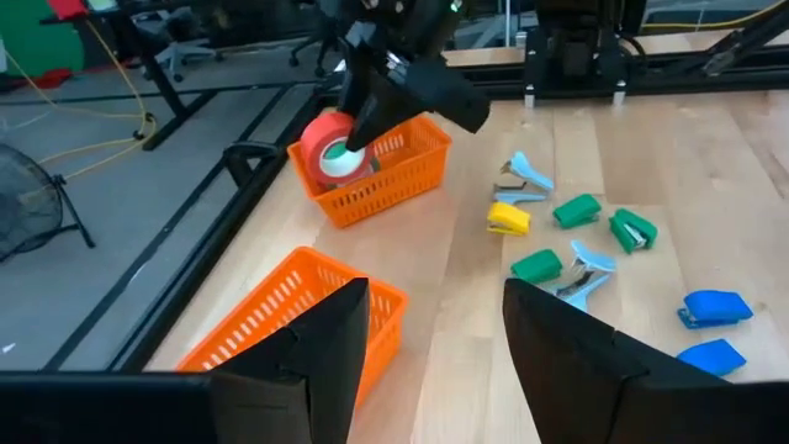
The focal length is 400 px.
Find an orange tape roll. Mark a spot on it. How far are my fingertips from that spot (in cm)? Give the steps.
Where the fingertips would meet: pixel (435, 295), depth: about 11.0 cm
Orange tape roll: pixel (335, 165), depth: about 37.5 cm
Ahead = object depth - fingertip depth = 37.5 - 11.0 = 26.5 cm
Right of the fingertips: about -6.8 cm
Down from the fingertips: about -7.5 cm
Distance = sqrt(ahead^2 + right^2 + down^2) = sqrt(26.5^2 + (-6.8)^2 + (-7.5)^2) = 28.4 cm
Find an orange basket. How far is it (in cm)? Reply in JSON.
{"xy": [311, 275], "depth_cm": 33.7}
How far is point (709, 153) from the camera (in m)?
0.406
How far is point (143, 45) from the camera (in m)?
2.411
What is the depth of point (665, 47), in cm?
55.1
